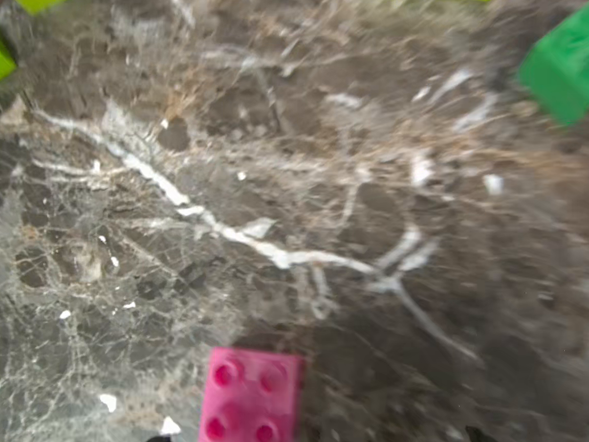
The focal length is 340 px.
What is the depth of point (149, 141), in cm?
16.3
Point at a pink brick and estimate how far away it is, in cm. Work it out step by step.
Location: (247, 422)
Edge pixels: (204, 397), (296, 409)
Apparent size = √((296 - 204)² + (409 - 397)²) = 93 px
Physical size ≈ 3.2 cm
Distance from the camera = focal length · physical size / apparent size = 340 · 3.2 / 93 = 11.7 cm
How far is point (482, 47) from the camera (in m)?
0.161
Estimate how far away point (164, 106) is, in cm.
16.6
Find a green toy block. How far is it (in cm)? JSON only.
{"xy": [585, 58], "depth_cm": 13.6}
